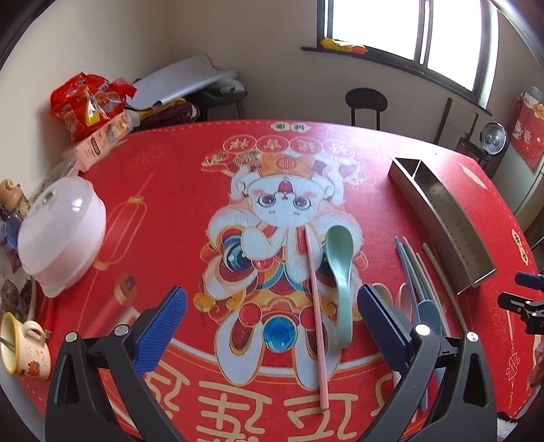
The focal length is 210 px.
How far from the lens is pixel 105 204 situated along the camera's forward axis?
0.332 metres

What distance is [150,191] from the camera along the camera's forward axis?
0.346m

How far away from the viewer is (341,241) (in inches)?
9.85

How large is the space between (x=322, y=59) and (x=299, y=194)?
1.038 meters

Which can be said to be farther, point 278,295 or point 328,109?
point 328,109

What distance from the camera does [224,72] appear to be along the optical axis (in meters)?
0.873

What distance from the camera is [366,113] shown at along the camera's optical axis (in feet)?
3.495

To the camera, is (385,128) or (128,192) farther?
(385,128)

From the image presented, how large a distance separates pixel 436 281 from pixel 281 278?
22.5 cm

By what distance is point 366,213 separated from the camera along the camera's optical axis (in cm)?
30.2

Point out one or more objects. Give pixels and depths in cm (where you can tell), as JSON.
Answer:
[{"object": "steel utensil tray", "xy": [470, 268]}, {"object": "pink chopstick", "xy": [316, 312], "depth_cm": 20.7}, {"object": "black chair", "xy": [366, 101], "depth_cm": 80.2}, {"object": "white lidded bowl", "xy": [61, 234]}, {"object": "mug", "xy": [24, 346]}, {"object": "green spoon", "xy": [340, 268], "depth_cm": 23.1}]

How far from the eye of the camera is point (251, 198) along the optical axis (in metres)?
0.325

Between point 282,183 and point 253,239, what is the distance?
0.121m

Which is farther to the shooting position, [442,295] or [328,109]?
[328,109]

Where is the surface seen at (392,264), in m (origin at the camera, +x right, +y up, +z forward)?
(0.164, -0.051, 0.244)

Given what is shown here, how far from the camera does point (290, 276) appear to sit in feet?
0.789

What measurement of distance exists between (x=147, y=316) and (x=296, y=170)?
1.122 feet

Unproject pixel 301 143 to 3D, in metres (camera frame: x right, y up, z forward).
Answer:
(0.069, 0.182, 0.436)
